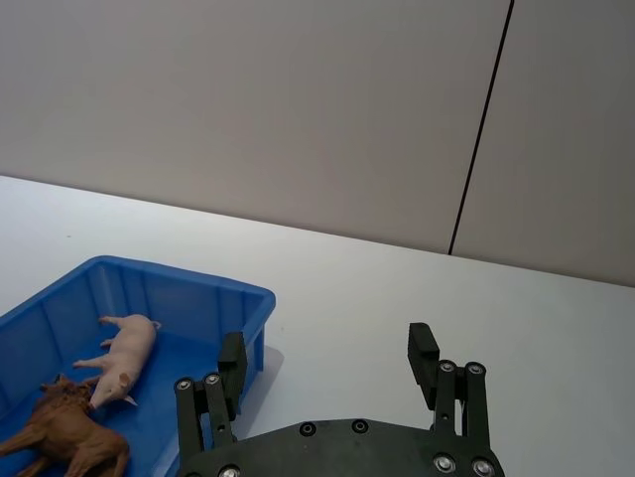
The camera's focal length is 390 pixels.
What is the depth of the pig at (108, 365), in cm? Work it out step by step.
Physical size ~ 7.8 cm
Opposite edges: (91, 397), (137, 314)
Size in the image = sqrt((137 - 91)**2 + (397 - 314)**2) = 95 px
Distance from the camera = focal length * physical size / size in the image = 390 * 7.8 / 95 = 32.0 cm
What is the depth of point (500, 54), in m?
0.429
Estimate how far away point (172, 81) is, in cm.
53.5
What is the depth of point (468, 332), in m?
0.404
